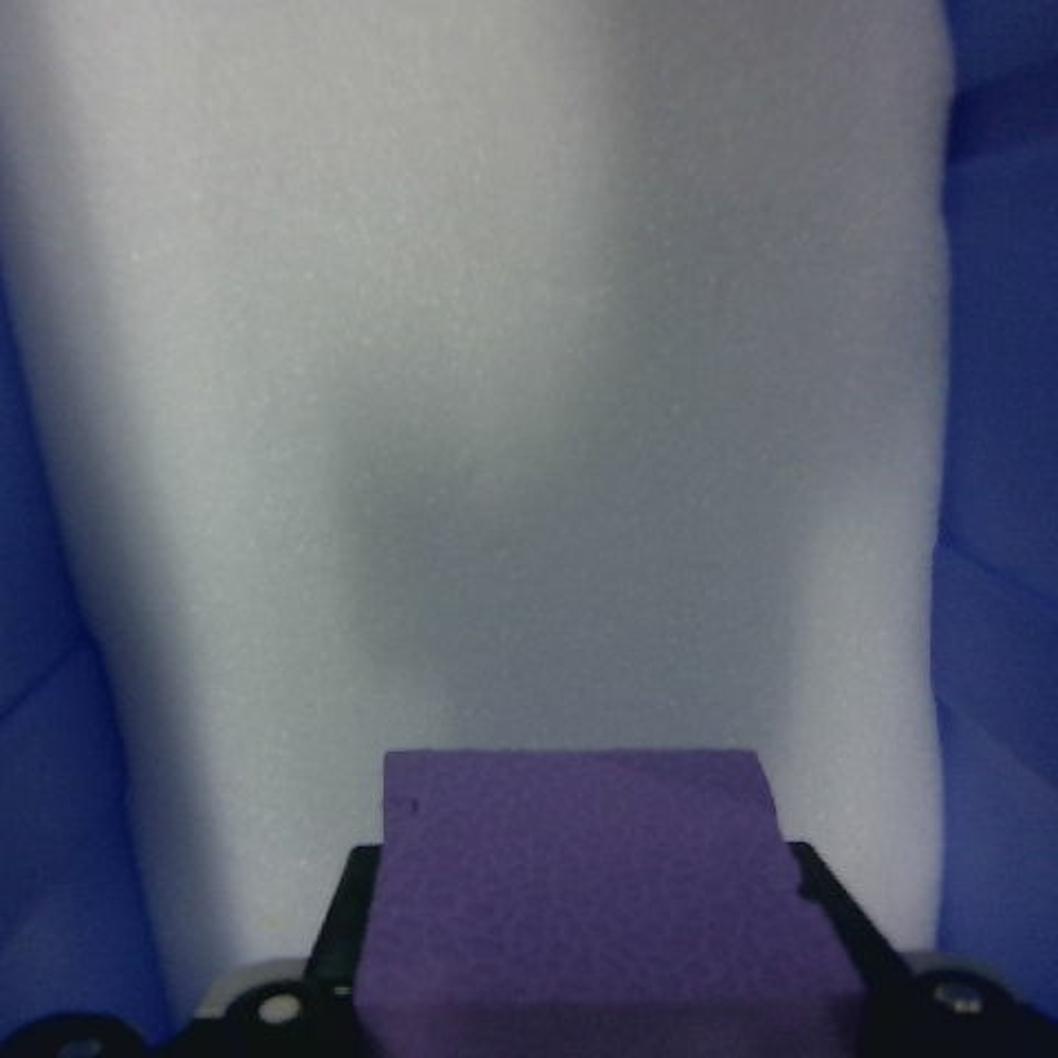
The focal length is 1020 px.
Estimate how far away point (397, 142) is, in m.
0.180
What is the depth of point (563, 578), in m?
0.202
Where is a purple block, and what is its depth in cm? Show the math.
Location: (598, 904)
Endpoints: (373, 904), (812, 904)
Size in the image = 812 - 373 = 439 px
True size ≈ 5.4 cm
Depth = focal length * true size / size in the image = 1020 * 5.4 / 439 = 12.5 cm
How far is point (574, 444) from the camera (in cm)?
19.5
